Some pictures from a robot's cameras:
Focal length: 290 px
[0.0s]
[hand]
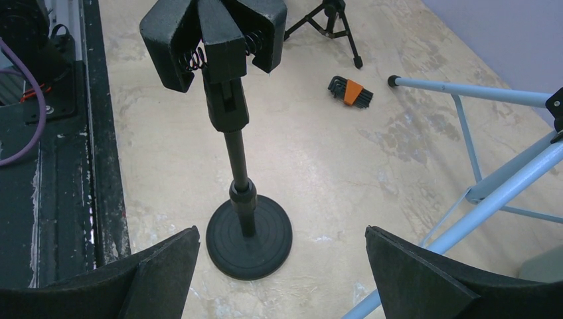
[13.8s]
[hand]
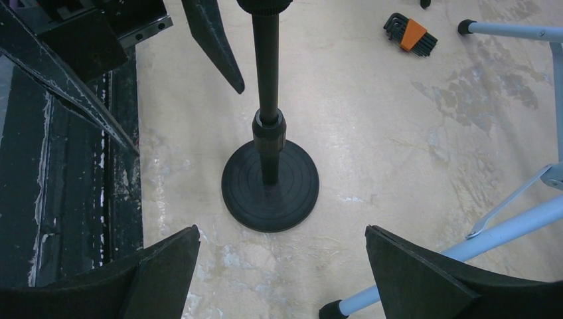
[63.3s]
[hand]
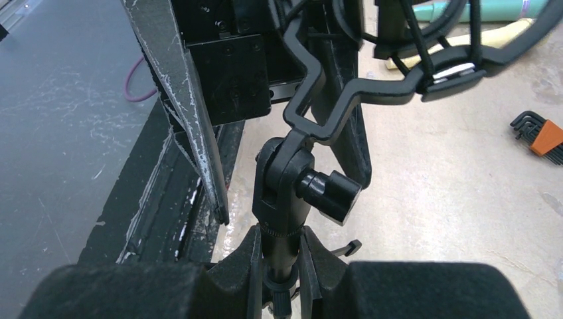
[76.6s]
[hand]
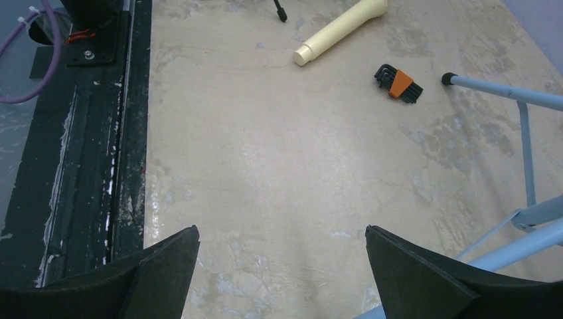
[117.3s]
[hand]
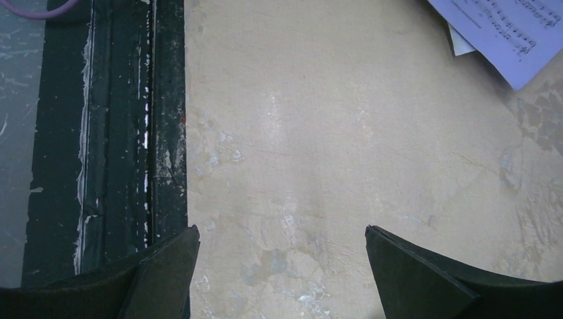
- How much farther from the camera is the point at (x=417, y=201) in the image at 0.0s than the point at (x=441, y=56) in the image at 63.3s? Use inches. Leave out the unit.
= 12.7
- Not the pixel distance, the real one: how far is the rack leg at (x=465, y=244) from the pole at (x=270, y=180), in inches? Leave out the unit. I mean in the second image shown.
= 6.9
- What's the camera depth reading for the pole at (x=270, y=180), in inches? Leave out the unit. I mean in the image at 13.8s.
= 11.6
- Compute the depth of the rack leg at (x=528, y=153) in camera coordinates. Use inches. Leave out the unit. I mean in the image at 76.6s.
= 12.6
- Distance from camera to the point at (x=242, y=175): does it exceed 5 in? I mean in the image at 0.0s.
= yes
